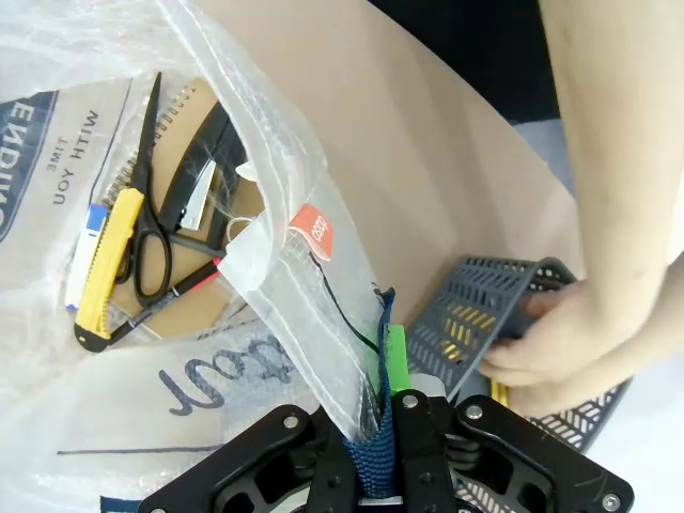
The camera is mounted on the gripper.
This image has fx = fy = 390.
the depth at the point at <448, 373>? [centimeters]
~29.5 cm
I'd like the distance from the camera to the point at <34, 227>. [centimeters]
~28.2 cm
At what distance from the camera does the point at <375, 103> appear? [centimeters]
~35.8 cm
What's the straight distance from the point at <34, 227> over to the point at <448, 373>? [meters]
~0.395 m
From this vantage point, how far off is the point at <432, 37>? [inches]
~14.9 in
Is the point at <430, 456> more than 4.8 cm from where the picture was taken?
yep
